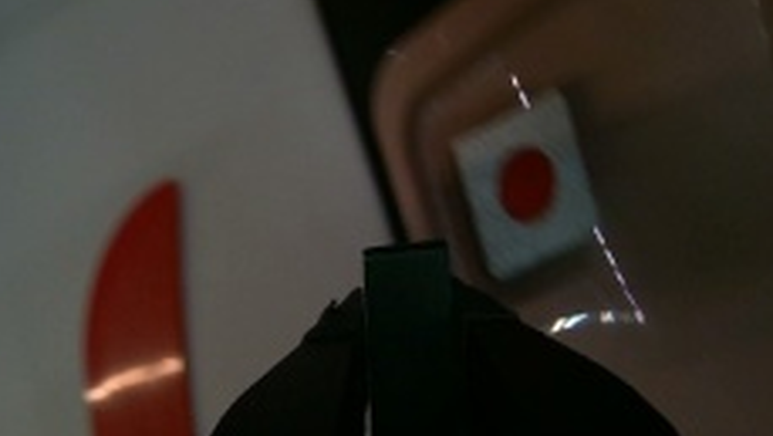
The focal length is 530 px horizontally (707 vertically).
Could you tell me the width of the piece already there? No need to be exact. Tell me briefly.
Somewhere near 39 millimeters.
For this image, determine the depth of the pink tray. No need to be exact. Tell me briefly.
The camera is 183 millimeters from the pink tray.
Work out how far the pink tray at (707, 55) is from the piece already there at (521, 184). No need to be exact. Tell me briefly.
It comes to 74 millimeters.
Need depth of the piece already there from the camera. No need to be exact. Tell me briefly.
182 millimeters from the camera.
